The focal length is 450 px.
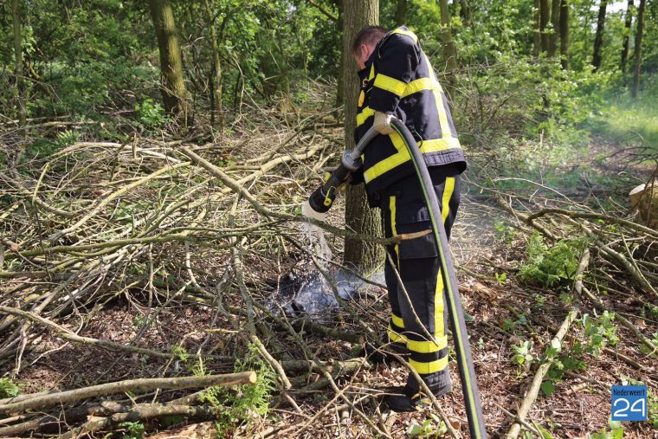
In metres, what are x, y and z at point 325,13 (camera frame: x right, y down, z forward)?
(-0.06, -3.94, 8.55)

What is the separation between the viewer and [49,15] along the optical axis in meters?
6.74

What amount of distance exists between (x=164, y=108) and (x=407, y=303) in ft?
19.5

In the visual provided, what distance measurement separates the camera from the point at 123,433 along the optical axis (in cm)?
210

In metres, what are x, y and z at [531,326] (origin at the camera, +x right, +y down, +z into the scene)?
(1.34, 0.70, 2.96)

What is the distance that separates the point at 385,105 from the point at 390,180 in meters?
0.38

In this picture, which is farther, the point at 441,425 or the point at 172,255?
the point at 172,255

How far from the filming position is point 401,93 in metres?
2.26

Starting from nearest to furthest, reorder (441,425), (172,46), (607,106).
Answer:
(441,425)
(172,46)
(607,106)

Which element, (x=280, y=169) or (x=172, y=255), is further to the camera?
(x=280, y=169)

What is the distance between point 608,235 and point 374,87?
2.58 m

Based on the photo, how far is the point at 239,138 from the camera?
6.07m

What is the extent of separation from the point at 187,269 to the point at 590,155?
8192 millimetres

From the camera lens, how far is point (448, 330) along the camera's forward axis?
301 centimetres

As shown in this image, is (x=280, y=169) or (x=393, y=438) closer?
(x=393, y=438)

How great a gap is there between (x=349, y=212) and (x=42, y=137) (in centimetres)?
387

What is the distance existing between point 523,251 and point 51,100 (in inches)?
237

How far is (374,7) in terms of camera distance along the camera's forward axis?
3.19m

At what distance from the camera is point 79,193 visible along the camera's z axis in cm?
424

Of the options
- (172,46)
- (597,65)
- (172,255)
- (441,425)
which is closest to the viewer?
(441,425)

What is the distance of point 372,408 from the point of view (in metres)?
2.30

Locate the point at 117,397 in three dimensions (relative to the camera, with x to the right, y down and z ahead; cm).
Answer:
(-113, 95, 238)

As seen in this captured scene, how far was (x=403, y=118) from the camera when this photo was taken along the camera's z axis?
2316 millimetres
